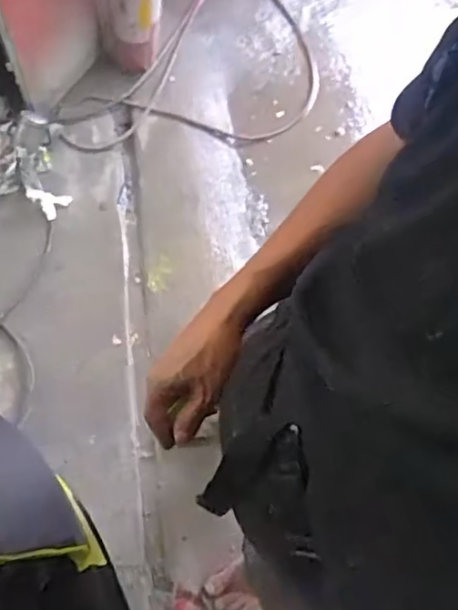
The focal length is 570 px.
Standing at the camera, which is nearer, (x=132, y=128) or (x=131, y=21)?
(x=131, y=21)

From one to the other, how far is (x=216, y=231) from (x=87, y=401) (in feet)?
1.829

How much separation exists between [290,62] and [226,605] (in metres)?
1.400

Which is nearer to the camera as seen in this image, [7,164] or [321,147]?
[7,164]

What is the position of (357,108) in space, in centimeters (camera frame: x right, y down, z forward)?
(37.1, -58.1, 170.7)

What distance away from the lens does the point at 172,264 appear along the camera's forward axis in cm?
148.7

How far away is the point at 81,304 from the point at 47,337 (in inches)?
4.65

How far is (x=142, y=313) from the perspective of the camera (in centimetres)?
145.1

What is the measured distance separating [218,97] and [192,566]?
1.190 metres

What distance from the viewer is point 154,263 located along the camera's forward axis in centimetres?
148.5

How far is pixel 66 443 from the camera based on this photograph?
1303 mm

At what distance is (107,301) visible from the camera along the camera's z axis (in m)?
1.440

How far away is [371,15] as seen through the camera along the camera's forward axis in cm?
174.4

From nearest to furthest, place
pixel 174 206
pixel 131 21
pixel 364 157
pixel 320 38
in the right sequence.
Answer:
pixel 364 157 < pixel 131 21 < pixel 174 206 < pixel 320 38

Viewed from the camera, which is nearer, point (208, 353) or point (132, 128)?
point (208, 353)

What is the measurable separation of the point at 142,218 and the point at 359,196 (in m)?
1.106

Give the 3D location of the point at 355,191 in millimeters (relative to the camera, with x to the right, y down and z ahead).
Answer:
(98, -91, 466)

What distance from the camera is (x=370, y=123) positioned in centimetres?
170.6

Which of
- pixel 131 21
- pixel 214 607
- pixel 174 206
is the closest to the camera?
pixel 214 607

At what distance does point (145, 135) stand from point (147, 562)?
3.455ft

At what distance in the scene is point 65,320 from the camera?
1.408 meters

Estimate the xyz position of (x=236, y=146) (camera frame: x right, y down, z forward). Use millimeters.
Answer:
(18, -451, 1600)

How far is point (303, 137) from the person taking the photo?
1.646 metres
